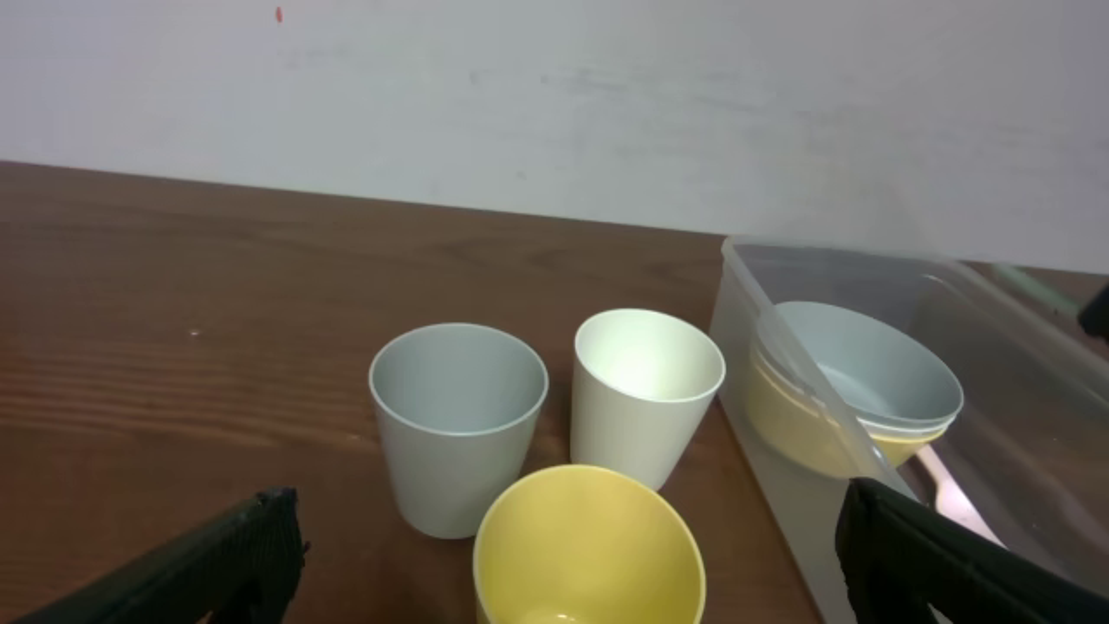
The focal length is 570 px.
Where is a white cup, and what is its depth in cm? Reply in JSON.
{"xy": [648, 366], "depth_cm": 32.2}
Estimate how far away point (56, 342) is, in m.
0.351
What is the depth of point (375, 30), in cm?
50.1
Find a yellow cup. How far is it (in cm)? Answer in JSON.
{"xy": [586, 555], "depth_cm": 22.6}
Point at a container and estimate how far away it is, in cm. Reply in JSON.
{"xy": [1023, 448], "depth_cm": 33.7}
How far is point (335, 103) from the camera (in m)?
0.534
